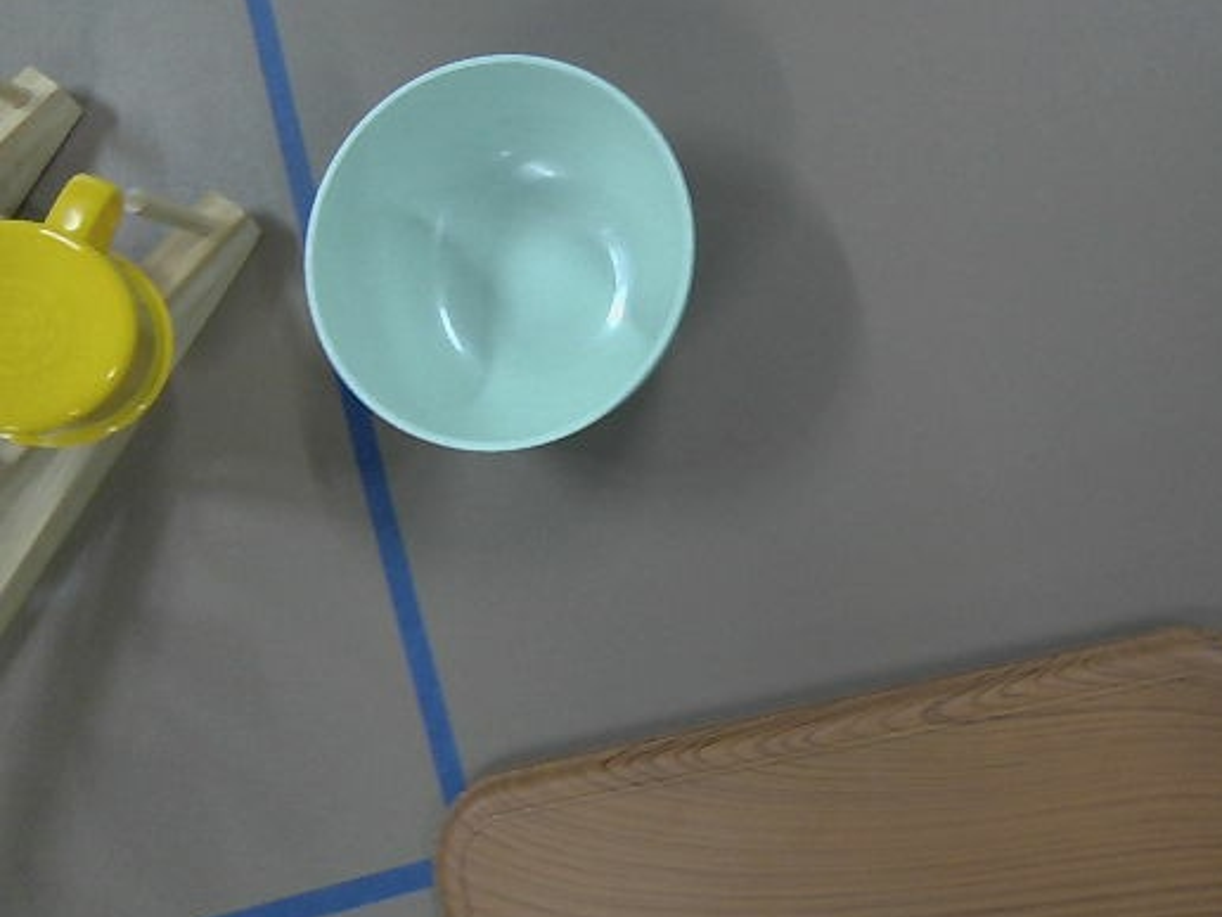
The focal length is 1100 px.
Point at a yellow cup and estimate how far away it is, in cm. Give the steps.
Location: (86, 332)
Edges: (86, 176), (86, 441)
Size in pixels = 441 - 176 = 265 px
Actual size ≈ 8.8 cm
Depth = focal length · actual size / size in pixels = 1100 · 8.8 / 265 = 36.5 cm
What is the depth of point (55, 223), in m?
0.35
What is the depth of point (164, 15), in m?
0.46
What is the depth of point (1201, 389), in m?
0.38
